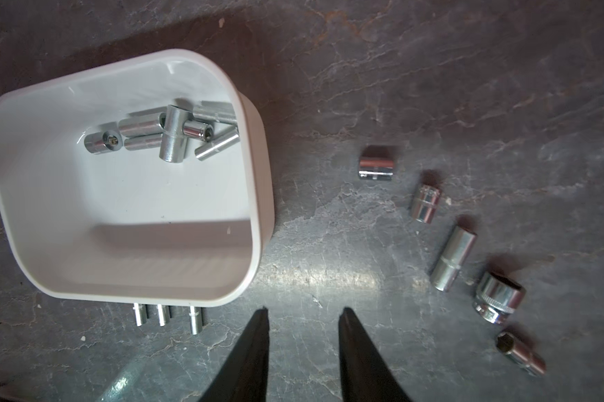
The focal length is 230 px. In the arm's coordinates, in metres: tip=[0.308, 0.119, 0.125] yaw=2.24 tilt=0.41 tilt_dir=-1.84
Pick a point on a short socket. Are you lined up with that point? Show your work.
Short socket: pixel (501, 293)
Spot straight below the gripper: (334, 235)
Error right in the picture ≈ 0.119 m
Error up in the picture ≈ -0.024 m
Picture right, in the arm's axes = (cos(yaw), sin(yaw)) = (cos(2.24), sin(2.24)) = (-0.620, 0.784)
Picture up, in the arm's axes = (-sin(yaw), cos(yaw)) = (-0.784, -0.620)
Move = error right × picture right + error up × picture up = 0.119 × (-0.620, 0.784) + (-0.024) × (-0.784, -0.620) = (-0.055, 0.108) m
Goal = tip + move = (0.308, 0.119) + (-0.055, 0.108) = (0.253, 0.227) m
Distance to move = √((-0.055)² + 0.108²) = 0.121 m
Lined up (within 0.02 m)? 0.121 ≥ 0.02, so no
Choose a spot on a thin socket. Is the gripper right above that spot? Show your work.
Thin socket: pixel (461, 240)
Spot straight below the gripper: (334, 235)
Error right in the picture ≈ 0.094 m
Error up in the picture ≈ 0.008 m, ignoring height (the point only appears below the landing spot because of the viewpoint)
Picture right, in the arm's axes = (cos(yaw), sin(yaw)) = (cos(2.24), sin(2.24)) = (-0.620, 0.784)
Picture up, in the arm's axes = (-sin(yaw), cos(yaw)) = (-0.784, -0.620)
Move = error right × picture right + error up × picture up = 0.094 × (-0.620, 0.784) + 0.008 × (-0.784, -0.620) = (-0.065, 0.069) m
Goal = tip + move = (0.308, 0.119) + (-0.065, 0.069) = (0.243, 0.188) m
Distance to move = √((-0.065)² + 0.069²) = 0.095 m
Lined up (within 0.02 m)? 0.095 ≥ 0.02, so no
